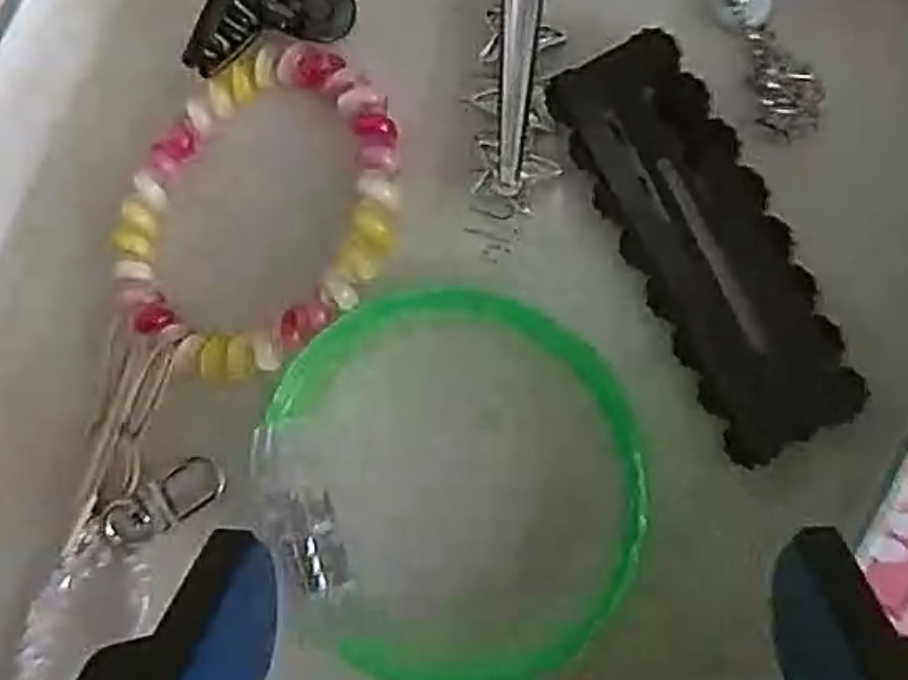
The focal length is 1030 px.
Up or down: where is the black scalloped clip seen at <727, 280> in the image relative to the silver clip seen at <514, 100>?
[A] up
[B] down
B
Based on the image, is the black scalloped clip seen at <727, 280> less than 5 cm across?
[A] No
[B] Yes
B
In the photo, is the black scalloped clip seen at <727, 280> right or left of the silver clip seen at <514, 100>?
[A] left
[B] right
B
